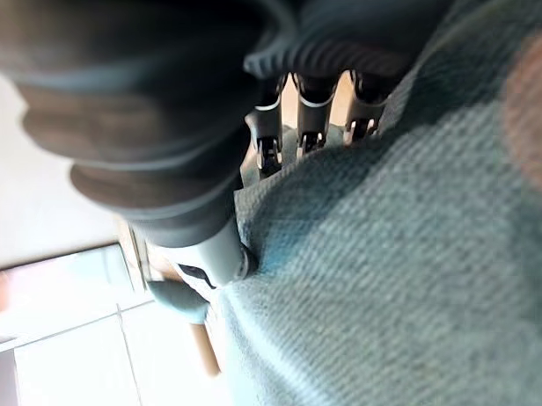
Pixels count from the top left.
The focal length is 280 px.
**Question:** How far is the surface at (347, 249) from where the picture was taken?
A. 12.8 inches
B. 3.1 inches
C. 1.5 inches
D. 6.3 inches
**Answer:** B. 3.1 inches

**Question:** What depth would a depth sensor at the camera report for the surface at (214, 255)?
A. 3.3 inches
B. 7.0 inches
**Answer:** A. 3.3 inches

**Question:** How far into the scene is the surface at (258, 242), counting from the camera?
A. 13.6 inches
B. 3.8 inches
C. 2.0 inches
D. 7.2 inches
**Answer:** B. 3.8 inches

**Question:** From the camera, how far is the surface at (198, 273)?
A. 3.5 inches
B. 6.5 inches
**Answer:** A. 3.5 inches

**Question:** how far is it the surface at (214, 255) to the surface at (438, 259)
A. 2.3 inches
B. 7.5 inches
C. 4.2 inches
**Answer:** A. 2.3 inches

